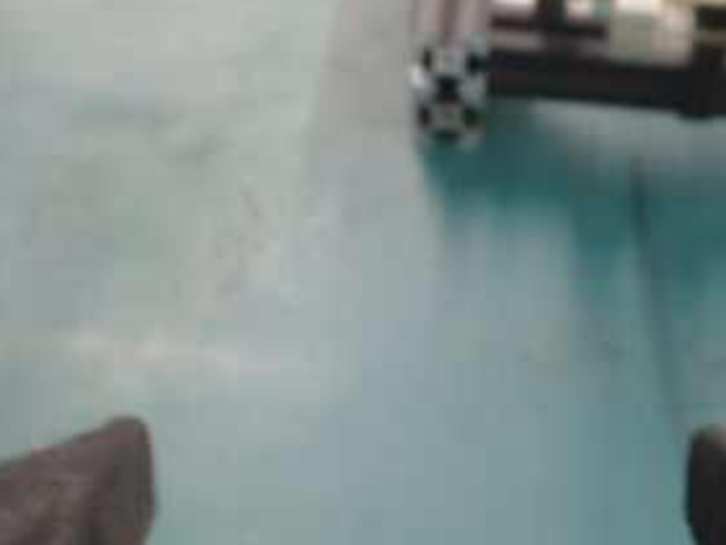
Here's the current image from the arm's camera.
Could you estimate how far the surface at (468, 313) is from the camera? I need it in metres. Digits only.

0.429

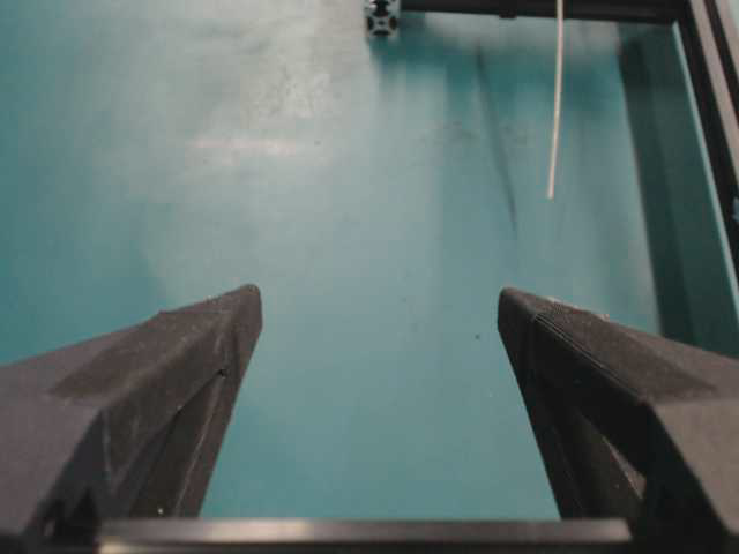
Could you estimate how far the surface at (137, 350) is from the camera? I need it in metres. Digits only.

0.118

